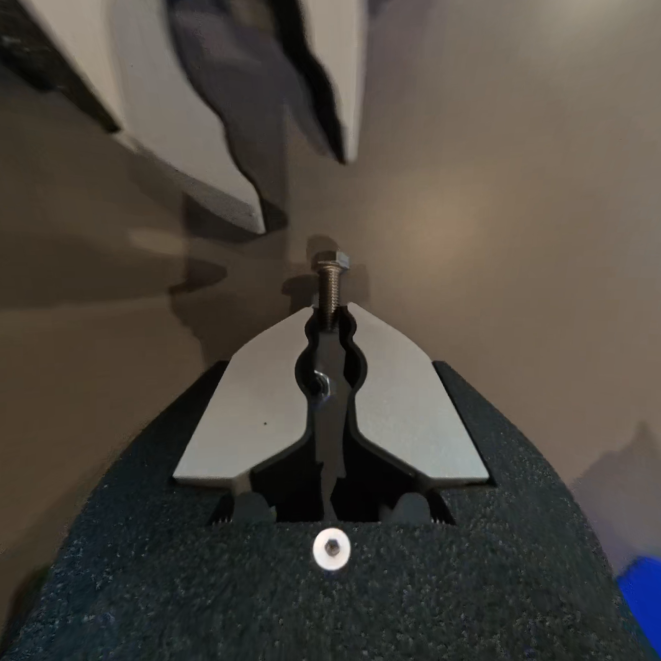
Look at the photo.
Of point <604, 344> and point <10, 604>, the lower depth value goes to point <10, 604>.
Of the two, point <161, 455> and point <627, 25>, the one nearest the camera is point <161, 455>.
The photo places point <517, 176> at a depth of twenty centimetres.
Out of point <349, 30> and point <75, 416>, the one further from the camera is point <75, 416>.
